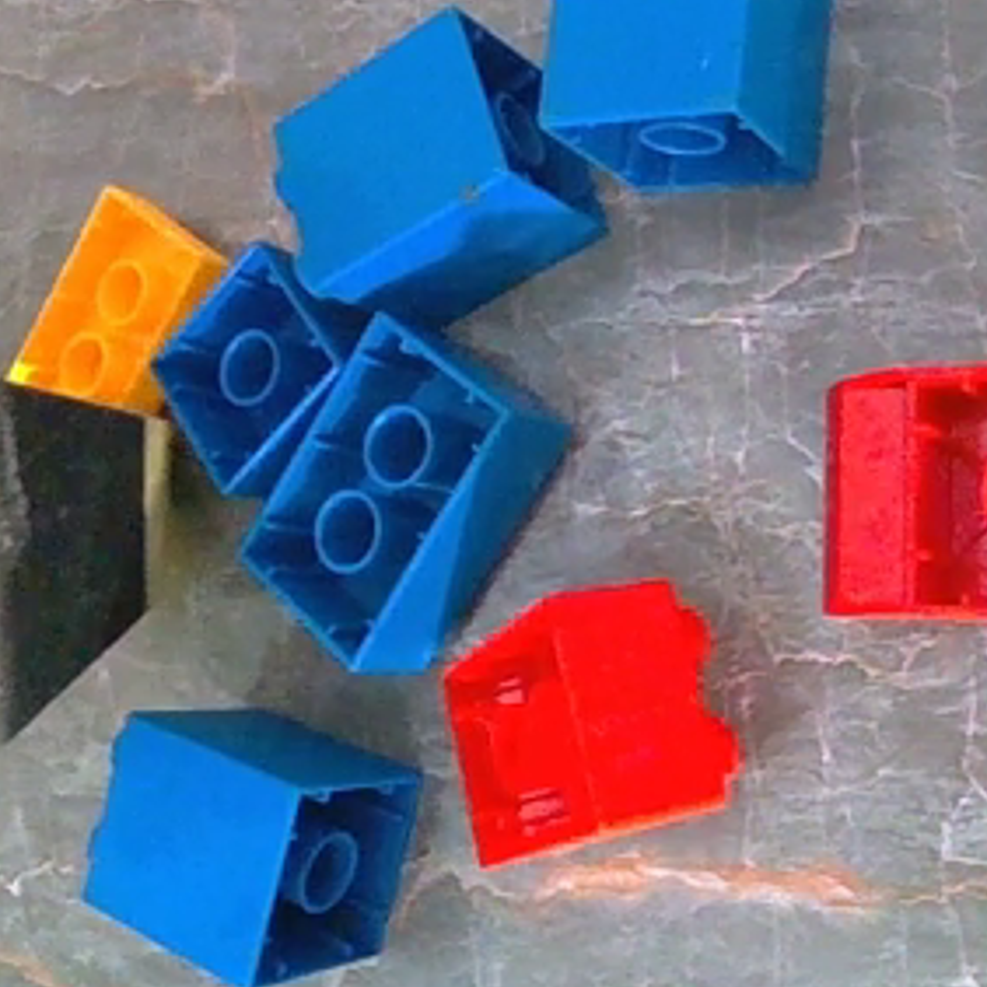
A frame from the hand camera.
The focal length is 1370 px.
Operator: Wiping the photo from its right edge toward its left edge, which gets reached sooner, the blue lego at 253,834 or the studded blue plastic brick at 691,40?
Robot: The studded blue plastic brick
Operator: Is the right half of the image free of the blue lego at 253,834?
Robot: Yes
